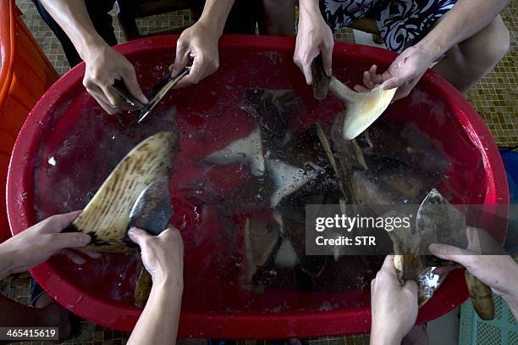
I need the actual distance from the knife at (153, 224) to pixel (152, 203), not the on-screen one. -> 4 cm
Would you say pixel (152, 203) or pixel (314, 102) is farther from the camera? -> pixel (314, 102)
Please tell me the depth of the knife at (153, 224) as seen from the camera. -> 127 cm
